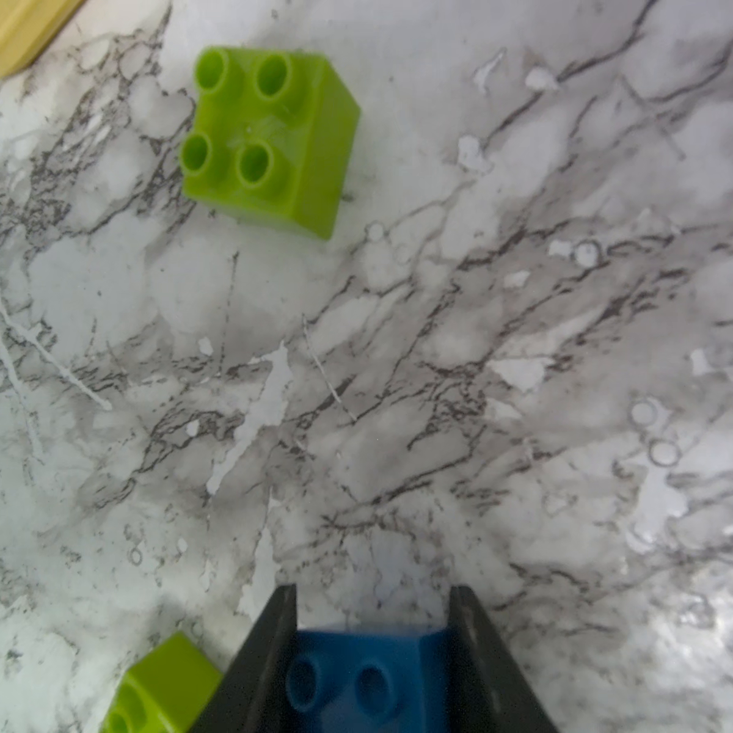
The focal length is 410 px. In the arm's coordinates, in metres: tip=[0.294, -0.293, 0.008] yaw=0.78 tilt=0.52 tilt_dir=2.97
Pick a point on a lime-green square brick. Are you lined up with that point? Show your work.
Lime-green square brick: pixel (270, 141)
Going straight down, the gripper lands at: (367, 606)
Offset right in the image: about -0.017 m
Offset up in the image: about 0.097 m
Image right, in the arm's axes = (cos(yaw), sin(yaw)) = (cos(0.78), sin(0.78)) = (0.711, 0.703)
Image up, in the arm's axes = (-sin(yaw), cos(yaw)) = (-0.703, 0.711)
Move = offset right * image right + offset up * image up = -0.017 * (0.711, 0.703) + 0.097 * (-0.703, 0.711) = (-0.080, 0.057) m
Target = tip + move = (0.294, -0.293) + (-0.080, 0.057) = (0.214, -0.236) m
Distance to move = sqrt((-0.080)^2 + 0.057^2) = 0.098 m
Lined up (within 0.02 m)? 0.098 >= 0.02, so no
